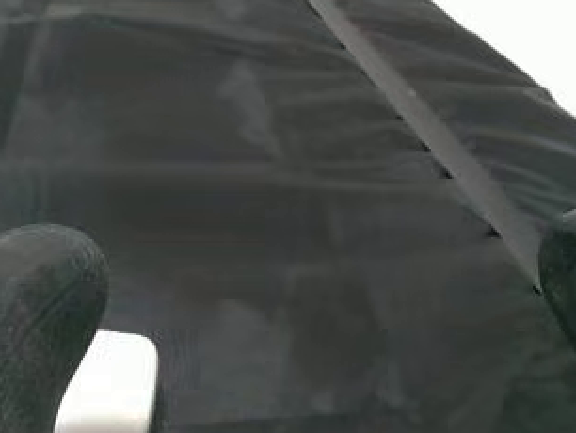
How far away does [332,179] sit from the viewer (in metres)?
0.285

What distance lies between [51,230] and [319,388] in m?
0.121

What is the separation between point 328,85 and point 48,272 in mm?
286

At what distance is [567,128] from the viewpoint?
363 mm

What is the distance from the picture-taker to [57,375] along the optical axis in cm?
8.3

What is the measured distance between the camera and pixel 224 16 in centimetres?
40.6

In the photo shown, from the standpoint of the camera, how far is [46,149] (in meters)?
0.260

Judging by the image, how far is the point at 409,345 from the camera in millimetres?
218

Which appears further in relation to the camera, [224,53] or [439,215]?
[224,53]

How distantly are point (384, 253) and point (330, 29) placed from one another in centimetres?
20.9

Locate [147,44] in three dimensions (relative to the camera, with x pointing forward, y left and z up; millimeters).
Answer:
(350, 66, 80)

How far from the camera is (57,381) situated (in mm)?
83

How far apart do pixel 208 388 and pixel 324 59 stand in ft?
0.753

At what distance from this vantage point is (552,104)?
393 millimetres

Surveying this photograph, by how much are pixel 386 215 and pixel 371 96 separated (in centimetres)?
10.0

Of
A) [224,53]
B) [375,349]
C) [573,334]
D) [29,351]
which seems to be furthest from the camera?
[224,53]

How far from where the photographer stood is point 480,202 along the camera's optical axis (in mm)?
289

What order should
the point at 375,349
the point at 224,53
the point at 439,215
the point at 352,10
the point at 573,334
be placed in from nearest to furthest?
1. the point at 573,334
2. the point at 375,349
3. the point at 439,215
4. the point at 224,53
5. the point at 352,10

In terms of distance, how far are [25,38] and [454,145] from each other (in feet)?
0.627

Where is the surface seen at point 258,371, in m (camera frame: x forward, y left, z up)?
(0.201, 0.008, -0.040)

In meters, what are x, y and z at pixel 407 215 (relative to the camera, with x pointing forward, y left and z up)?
(0.273, -0.042, 0.001)

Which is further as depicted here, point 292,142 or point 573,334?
point 292,142

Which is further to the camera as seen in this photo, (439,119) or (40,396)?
(439,119)
